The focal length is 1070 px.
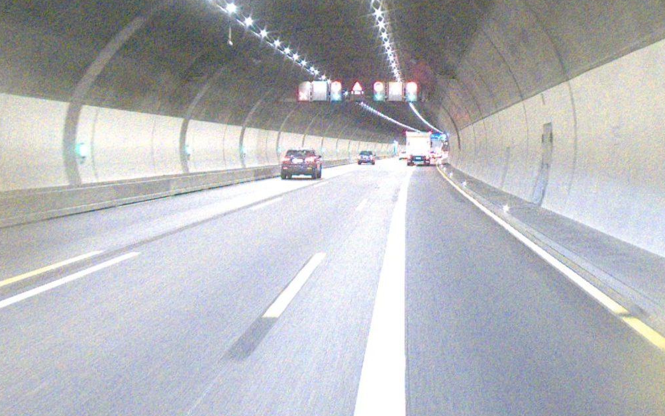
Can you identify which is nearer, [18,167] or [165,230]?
[165,230]

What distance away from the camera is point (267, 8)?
51407 mm

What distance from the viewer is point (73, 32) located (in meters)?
36.5

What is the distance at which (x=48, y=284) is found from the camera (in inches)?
500

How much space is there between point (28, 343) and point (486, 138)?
151ft

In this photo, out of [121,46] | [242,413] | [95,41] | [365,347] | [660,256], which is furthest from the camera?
[121,46]

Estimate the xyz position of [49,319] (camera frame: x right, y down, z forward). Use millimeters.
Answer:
(-2586, 968, 10179)

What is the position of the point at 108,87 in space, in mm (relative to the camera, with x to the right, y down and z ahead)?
(-9117, -4729, 44590)

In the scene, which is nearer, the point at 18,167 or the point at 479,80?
the point at 18,167

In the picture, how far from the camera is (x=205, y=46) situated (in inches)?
2097

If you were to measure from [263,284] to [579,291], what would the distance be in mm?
3626

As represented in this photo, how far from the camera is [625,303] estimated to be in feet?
35.5

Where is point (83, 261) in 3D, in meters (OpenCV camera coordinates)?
(-3.38, 0.69, 15.04)

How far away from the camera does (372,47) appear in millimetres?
71112

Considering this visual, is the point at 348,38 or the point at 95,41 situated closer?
the point at 95,41

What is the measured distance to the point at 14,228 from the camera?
67.9 ft

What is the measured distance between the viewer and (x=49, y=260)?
1550 centimetres

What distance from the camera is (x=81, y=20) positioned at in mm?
36320

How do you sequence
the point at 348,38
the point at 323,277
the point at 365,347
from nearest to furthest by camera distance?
1. the point at 365,347
2. the point at 323,277
3. the point at 348,38

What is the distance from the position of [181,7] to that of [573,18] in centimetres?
2559

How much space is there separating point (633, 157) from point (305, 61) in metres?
59.4

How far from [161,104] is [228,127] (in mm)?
20847

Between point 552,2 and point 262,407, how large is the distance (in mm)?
16621
